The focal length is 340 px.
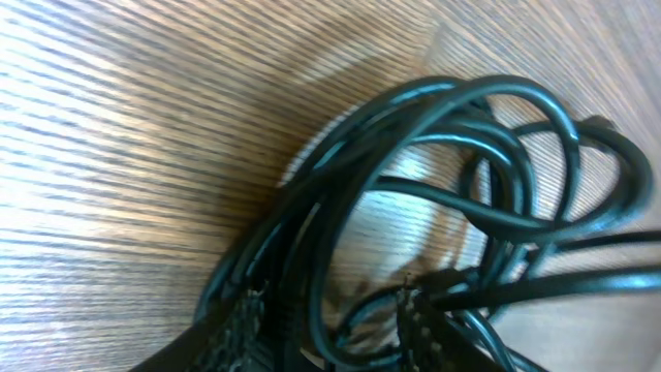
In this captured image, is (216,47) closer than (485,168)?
Yes

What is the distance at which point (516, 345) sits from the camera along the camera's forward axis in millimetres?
257

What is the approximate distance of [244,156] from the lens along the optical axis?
0.097 meters

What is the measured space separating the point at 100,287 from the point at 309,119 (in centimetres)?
7.4

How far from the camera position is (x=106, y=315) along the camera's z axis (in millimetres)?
92

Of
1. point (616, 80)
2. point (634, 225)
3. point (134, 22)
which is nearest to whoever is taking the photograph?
point (134, 22)

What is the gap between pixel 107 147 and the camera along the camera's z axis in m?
0.079

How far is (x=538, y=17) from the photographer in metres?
0.141

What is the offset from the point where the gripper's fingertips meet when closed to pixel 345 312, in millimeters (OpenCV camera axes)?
(7, 20, 47)

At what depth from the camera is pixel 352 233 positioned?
129 mm

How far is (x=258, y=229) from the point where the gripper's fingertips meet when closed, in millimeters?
30

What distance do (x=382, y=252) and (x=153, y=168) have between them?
0.305 feet

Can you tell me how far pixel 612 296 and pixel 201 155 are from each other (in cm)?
44.1

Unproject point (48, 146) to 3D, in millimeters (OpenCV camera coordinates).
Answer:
(-63, -9, 73)

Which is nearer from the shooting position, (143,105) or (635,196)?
(143,105)

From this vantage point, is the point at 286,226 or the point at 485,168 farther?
the point at 485,168

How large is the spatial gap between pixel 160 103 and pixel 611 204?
5.54 inches

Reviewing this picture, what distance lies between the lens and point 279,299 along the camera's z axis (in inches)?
4.08

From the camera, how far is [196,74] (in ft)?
0.275

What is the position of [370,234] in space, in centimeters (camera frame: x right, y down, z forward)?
(1.5, 1.9, 13.4)

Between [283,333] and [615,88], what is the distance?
230mm

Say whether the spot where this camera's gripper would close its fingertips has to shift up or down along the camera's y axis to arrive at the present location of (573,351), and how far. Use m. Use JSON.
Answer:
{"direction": "down", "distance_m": 0.139}

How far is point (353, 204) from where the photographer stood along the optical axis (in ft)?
0.308

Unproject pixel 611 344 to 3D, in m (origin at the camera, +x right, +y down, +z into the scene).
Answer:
(0.362, 0.204, 0.429)

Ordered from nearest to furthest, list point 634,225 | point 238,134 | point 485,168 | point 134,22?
point 134,22 < point 238,134 < point 485,168 < point 634,225

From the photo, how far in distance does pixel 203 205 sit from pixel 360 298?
0.081m

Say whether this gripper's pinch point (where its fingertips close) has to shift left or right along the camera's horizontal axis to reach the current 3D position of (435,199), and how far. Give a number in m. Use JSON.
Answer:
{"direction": "right", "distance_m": 0.038}
